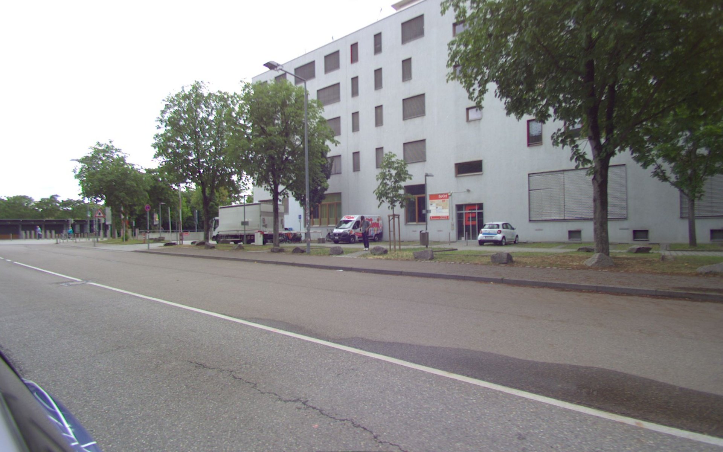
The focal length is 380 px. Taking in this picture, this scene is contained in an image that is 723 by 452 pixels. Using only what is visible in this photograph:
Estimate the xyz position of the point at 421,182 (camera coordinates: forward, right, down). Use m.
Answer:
(32.92, 5.76, -3.58)

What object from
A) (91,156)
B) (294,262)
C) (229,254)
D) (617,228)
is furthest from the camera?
(91,156)

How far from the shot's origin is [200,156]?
24457 mm

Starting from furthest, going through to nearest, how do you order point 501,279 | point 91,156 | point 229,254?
point 91,156, point 229,254, point 501,279

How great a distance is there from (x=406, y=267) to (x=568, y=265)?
4.62 m

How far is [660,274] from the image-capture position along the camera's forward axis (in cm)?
874

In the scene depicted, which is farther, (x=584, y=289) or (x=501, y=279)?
(x=501, y=279)

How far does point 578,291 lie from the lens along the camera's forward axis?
7684mm

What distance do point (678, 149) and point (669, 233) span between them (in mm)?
7068

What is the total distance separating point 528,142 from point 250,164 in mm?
19748

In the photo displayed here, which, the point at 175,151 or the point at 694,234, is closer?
the point at 694,234

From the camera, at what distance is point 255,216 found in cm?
3156

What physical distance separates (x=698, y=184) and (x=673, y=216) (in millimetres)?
4254

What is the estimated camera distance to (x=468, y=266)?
1140cm

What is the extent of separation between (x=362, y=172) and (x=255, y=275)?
1046 inches

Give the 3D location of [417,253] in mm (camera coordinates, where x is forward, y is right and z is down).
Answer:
(14206, 2325, 1066)

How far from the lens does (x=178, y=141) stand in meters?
24.4

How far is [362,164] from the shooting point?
1461 inches

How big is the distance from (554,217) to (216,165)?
24.1 meters

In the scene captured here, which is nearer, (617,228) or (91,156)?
(617,228)

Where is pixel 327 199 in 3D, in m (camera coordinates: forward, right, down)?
(40.81, -3.11, -2.66)

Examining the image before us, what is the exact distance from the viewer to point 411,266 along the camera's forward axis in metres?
11.8

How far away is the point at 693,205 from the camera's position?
1912 cm
